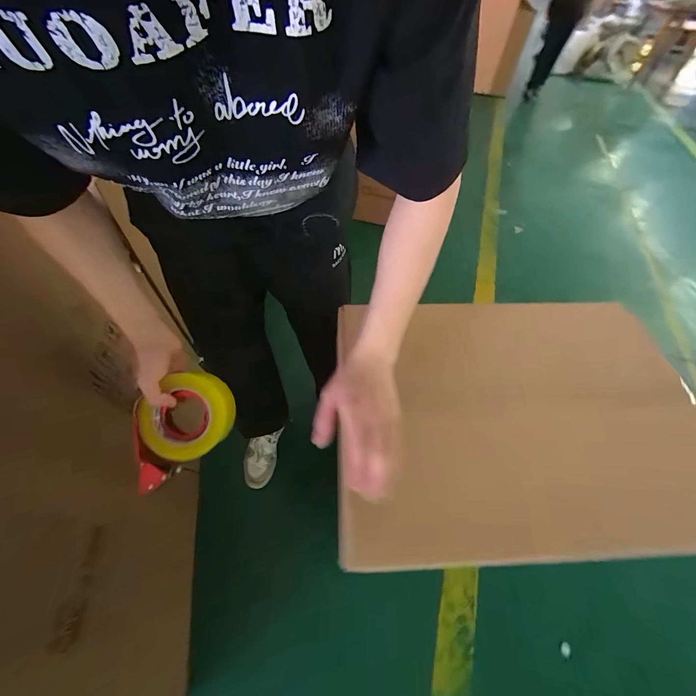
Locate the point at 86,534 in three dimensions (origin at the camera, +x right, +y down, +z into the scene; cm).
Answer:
(-51.4, 36.7, 59.3)

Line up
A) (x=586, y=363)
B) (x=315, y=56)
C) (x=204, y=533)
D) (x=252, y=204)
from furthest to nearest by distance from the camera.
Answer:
(x=204, y=533), (x=586, y=363), (x=252, y=204), (x=315, y=56)

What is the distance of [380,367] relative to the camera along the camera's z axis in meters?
0.367

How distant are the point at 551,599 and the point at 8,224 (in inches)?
72.22

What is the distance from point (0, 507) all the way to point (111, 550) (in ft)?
1.177

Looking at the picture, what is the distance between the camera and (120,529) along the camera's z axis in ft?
2.245

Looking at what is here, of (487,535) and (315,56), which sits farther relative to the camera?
(487,535)

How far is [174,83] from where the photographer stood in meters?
0.218

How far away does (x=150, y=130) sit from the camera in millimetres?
242

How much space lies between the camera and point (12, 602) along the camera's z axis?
1.439 ft

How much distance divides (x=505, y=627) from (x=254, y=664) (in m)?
0.795

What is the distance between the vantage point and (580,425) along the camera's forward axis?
1.673ft

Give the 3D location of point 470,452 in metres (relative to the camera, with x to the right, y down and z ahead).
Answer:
(0.258, 0.218, 0.626)

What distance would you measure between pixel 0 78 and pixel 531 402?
0.752 metres

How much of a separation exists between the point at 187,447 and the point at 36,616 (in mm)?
405

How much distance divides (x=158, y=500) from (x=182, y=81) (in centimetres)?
95.0

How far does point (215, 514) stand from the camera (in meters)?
1.024

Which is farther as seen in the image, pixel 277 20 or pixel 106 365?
pixel 106 365

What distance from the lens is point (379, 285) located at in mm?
378

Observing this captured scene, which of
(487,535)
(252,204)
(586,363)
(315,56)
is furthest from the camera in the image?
(487,535)

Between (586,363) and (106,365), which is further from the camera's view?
(106,365)

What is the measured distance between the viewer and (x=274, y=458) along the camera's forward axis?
107.0 centimetres

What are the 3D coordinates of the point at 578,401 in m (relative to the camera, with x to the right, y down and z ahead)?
(0.398, 0.091, 0.516)
